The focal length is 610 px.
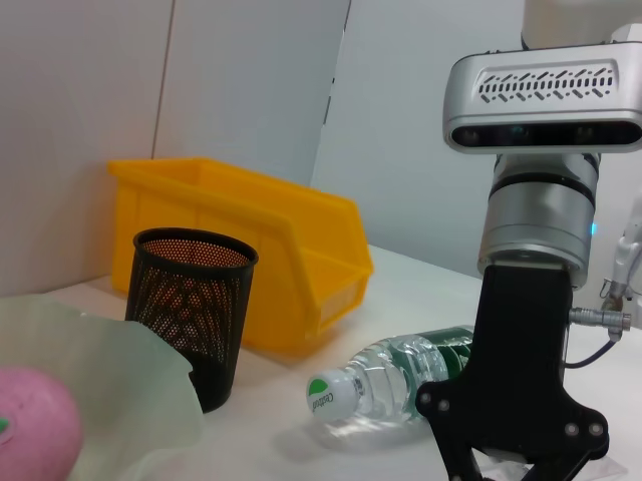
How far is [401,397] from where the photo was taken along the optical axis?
41.4cm

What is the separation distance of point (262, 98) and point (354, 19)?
25.1cm

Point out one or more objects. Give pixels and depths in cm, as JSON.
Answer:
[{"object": "pen holder", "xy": [191, 300], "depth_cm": 37.7}, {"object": "bottle", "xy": [390, 374], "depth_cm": 41.4}]

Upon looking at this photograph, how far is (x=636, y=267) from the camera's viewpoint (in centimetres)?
215.9

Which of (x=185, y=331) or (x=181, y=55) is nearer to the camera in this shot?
(x=185, y=331)

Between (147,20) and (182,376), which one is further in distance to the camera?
(147,20)

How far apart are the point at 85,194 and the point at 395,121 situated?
0.534 meters

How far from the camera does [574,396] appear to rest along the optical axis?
55.8 centimetres

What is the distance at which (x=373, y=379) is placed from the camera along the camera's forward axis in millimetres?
408

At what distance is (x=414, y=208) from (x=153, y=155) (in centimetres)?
47.3

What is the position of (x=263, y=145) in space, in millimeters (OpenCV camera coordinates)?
(-67, -129, 808)

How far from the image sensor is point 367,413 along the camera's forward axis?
411 mm

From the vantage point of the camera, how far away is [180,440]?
293 millimetres

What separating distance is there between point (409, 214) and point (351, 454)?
0.608m

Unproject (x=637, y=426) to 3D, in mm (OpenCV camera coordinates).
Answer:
(275, 157, 525)

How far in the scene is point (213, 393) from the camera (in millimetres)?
407

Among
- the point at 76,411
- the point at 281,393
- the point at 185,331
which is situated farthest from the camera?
the point at 281,393

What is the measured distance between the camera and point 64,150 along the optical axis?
0.505 metres
